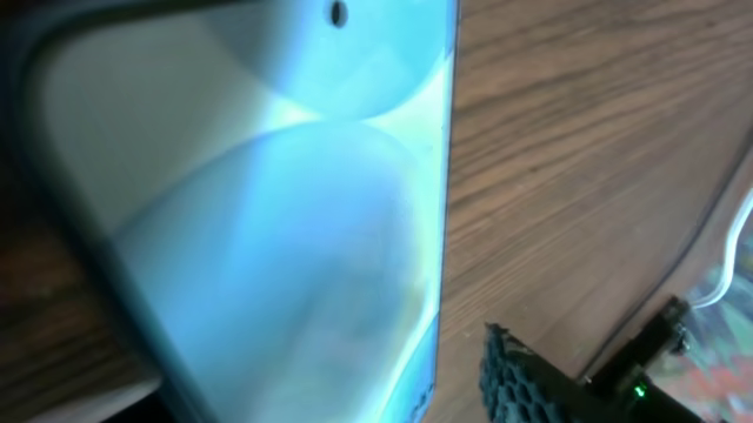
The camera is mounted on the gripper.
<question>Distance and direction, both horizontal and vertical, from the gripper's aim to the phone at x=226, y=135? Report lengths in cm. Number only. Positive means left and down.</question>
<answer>[+2.6, -5.5]</answer>
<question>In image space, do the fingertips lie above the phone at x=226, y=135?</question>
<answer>no</answer>
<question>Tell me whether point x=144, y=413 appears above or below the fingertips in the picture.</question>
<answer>below</answer>
